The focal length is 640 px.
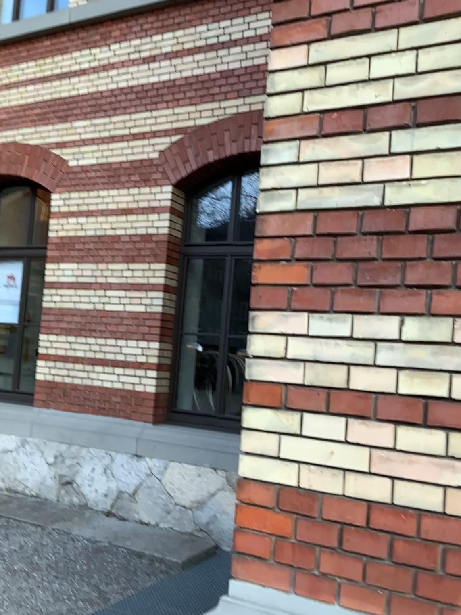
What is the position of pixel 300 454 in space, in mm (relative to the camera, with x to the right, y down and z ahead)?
(193, 405, 1761)

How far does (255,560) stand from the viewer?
1.79 m

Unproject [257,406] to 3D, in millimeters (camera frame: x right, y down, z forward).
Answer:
(80, 284, 1841)

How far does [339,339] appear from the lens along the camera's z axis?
1748 millimetres

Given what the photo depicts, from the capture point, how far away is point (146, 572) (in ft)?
15.0

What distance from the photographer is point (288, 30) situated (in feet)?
6.30

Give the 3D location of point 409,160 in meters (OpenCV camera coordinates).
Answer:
(0.47, -0.39, 1.72)

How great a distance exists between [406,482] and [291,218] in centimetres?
78

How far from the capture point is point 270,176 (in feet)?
6.21

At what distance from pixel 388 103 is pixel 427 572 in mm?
1218

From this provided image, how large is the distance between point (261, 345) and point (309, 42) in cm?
89

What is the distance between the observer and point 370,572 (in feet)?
5.38

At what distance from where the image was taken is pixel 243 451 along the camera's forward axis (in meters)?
1.87

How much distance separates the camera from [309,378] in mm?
1773

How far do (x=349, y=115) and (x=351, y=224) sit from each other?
309 millimetres

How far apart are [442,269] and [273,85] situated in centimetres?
76

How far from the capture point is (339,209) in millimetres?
1792
